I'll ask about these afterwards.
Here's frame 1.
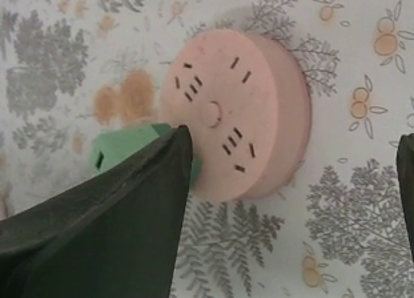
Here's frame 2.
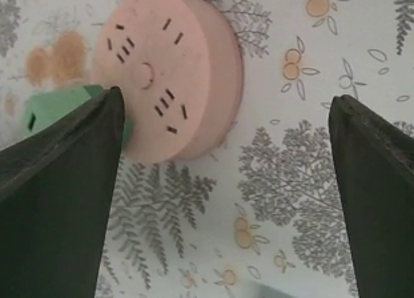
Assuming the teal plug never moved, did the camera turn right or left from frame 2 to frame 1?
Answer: Left.
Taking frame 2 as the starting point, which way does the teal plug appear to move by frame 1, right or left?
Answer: Right.
